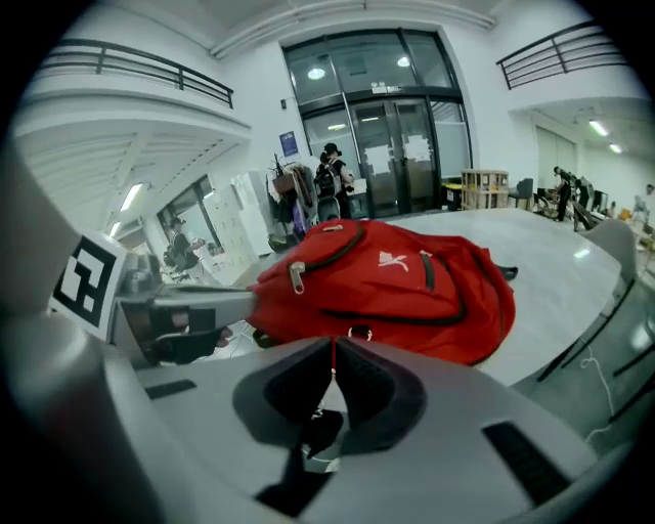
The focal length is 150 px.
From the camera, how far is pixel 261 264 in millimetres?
2806

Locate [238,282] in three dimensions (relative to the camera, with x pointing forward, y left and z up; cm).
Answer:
(255.1, 172.4, -39.7)

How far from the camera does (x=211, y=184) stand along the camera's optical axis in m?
2.830

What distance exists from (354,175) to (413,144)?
1398mm

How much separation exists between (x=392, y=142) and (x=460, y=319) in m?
3.524

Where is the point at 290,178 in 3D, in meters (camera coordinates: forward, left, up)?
(2.317, 0.714, 1.359)

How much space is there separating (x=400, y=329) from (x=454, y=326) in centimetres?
7.5

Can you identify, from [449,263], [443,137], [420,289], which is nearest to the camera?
[420,289]

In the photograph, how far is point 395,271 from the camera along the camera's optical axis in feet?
0.719

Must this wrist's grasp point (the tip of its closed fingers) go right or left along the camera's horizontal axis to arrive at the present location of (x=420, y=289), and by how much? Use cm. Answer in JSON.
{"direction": "right", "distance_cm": 12.5}

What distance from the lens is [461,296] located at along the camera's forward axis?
0.631 feet

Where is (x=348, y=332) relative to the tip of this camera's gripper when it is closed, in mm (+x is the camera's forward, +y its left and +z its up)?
(102, -28, -48)

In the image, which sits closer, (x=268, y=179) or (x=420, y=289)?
(x=420, y=289)

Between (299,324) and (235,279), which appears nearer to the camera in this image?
(299,324)

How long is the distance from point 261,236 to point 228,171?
5.535 ft

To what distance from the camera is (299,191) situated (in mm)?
2488

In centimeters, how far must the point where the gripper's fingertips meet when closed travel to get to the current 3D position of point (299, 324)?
12.3

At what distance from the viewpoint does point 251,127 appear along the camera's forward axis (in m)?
2.256

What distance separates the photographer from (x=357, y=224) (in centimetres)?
31.8

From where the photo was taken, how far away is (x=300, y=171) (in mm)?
2456

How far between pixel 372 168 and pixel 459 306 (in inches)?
130.93

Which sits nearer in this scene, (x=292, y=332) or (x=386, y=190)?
(x=292, y=332)

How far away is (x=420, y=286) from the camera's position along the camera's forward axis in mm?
198

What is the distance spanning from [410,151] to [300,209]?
250.4 cm

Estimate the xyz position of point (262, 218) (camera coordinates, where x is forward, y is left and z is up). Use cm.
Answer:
(270.9, 133.8, 80.5)

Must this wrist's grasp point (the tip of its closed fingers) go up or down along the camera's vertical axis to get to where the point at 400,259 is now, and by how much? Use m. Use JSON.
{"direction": "up", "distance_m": 0.056}

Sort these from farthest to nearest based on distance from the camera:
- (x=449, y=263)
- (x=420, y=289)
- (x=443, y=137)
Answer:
(x=443, y=137)
(x=449, y=263)
(x=420, y=289)
